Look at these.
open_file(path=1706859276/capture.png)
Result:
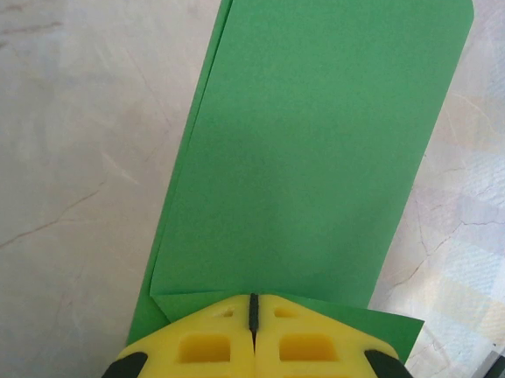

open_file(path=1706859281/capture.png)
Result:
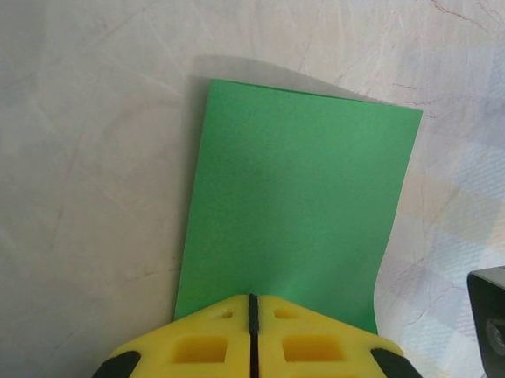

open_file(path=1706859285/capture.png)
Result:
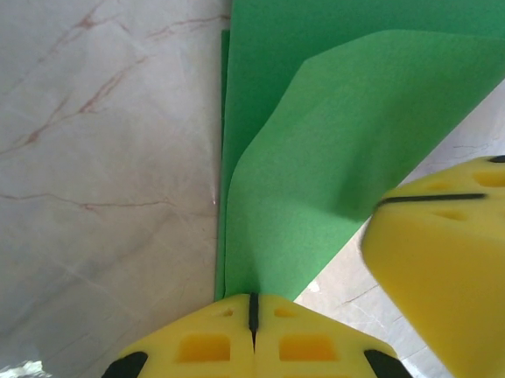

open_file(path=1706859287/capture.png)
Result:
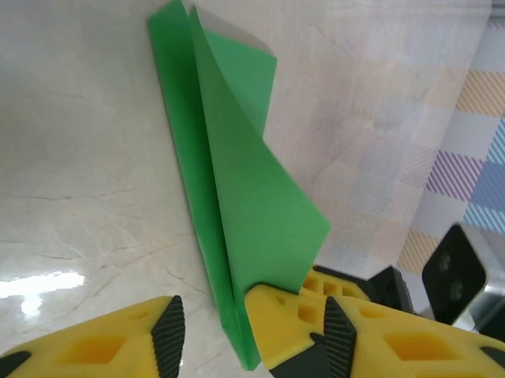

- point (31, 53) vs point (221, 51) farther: point (221, 51)
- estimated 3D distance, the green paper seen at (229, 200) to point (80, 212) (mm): 59
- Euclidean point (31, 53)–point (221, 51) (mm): 76
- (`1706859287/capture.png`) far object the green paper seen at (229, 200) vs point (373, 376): green paper seen at (229, 200)
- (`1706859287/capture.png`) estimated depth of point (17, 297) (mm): 116
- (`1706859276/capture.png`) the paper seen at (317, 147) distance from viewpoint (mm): 92
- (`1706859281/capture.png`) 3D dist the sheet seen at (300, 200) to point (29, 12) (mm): 70
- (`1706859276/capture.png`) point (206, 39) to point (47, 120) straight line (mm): 31
